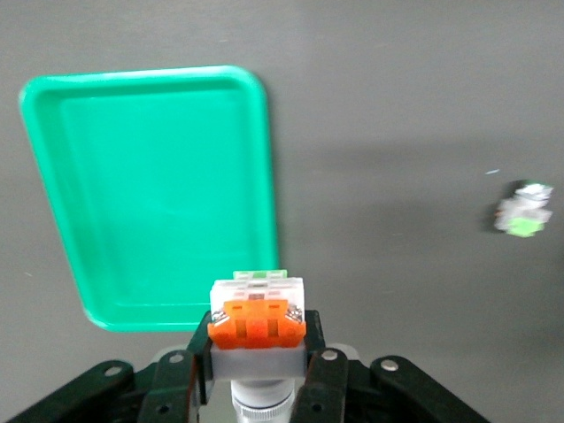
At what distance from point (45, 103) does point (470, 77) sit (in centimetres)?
46.3

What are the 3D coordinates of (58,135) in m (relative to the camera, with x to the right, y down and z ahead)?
(-0.258, -0.088, 0.396)

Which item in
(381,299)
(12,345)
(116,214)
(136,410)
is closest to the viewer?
(136,410)

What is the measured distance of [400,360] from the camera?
109mm

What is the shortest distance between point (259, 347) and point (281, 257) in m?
0.326

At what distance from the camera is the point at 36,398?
0.566 m

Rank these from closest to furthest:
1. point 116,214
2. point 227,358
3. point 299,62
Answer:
point 227,358, point 299,62, point 116,214

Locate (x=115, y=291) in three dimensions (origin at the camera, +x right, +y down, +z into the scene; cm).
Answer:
(-23.4, 11.3, 47.9)

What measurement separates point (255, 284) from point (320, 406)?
6.1 centimetres

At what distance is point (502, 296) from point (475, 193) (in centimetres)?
16.1

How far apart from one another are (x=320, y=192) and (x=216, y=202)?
13.0 centimetres

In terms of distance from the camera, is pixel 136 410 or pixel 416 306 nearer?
pixel 136 410

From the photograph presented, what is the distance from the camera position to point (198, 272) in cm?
46.5

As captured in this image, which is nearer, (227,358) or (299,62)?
(227,358)

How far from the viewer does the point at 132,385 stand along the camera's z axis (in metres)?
0.109

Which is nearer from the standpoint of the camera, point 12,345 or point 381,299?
point 381,299

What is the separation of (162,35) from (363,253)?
0.345 meters

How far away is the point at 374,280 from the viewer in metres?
0.460

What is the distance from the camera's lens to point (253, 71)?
373 mm

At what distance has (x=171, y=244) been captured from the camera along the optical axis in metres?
0.452

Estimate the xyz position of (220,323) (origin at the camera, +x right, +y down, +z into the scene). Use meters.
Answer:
(-0.023, 0.042, 0.127)

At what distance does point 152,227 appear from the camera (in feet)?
1.457

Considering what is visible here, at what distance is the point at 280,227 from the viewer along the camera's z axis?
43.8 centimetres
